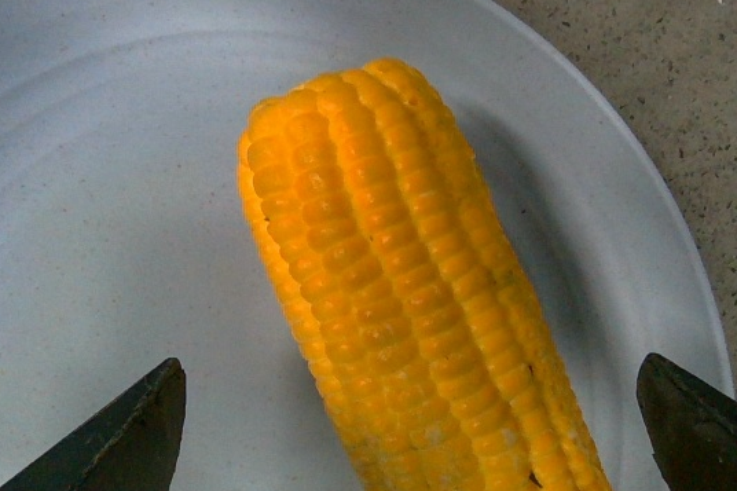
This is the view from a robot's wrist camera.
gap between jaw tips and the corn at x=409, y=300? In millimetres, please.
Approximately 14 mm.
